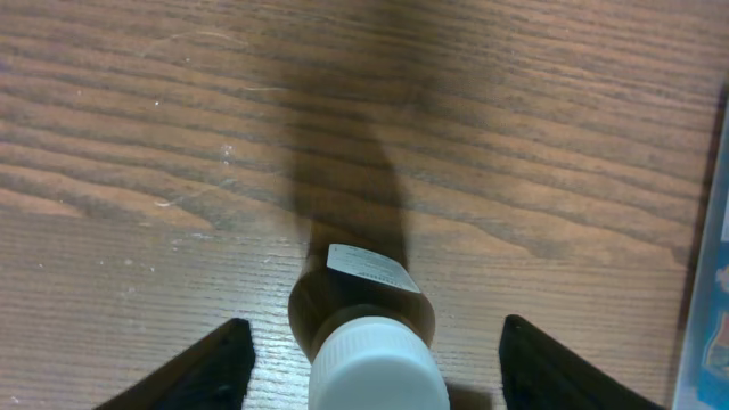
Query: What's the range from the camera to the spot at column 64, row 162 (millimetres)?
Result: 172 millimetres, roughly.
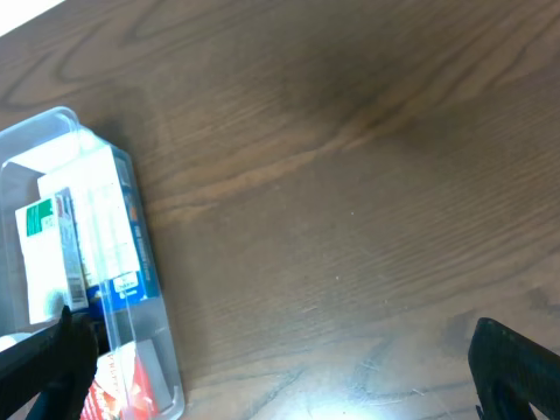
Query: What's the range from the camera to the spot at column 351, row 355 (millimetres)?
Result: 343 millimetres, roughly.
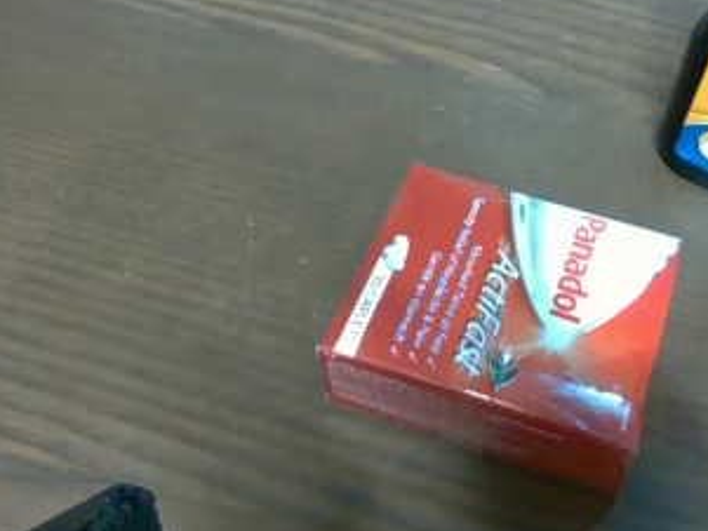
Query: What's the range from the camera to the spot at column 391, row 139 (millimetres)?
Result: 288 millimetres, roughly.
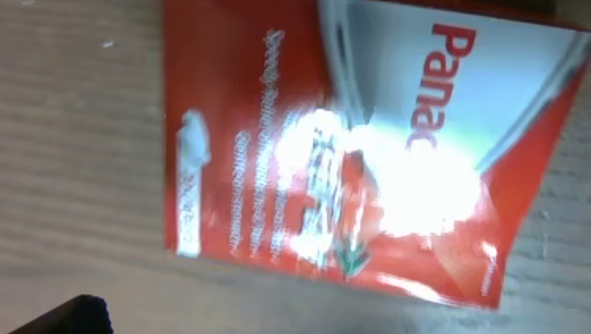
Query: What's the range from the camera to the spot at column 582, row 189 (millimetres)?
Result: 138 millimetres, roughly.
